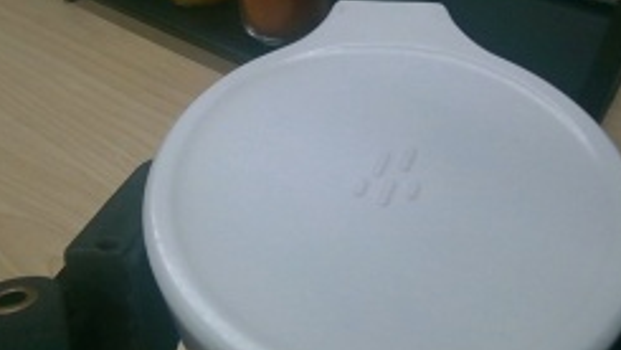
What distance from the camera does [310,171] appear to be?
0.080m

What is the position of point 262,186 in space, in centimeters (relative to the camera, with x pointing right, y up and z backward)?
(-0.7, -0.2, -7.9)

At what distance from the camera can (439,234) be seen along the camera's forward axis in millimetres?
73

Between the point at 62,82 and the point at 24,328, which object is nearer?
the point at 24,328

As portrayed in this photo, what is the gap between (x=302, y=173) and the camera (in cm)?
8.0

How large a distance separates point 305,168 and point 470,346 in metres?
0.033

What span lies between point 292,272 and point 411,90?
0.126ft

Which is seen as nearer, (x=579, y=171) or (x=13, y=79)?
(x=579, y=171)

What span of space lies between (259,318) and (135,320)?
2.0 cm

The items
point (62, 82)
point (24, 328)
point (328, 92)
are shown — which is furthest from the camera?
point (62, 82)

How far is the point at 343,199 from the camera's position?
77mm

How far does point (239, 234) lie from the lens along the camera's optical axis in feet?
0.241

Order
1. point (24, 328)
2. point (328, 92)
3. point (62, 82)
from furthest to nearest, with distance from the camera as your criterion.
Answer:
point (62, 82) → point (328, 92) → point (24, 328)

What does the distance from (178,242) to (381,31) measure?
5.9cm

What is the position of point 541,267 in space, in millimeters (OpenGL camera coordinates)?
(29, -12, -69)

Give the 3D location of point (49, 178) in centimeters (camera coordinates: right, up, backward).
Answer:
(-18.2, -0.2, -38.8)

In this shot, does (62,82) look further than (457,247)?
Yes

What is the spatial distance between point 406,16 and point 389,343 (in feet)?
0.248

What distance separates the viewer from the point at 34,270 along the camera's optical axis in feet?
1.103

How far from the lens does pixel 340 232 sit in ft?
0.241

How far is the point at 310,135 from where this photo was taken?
0.278 feet

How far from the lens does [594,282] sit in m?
0.068
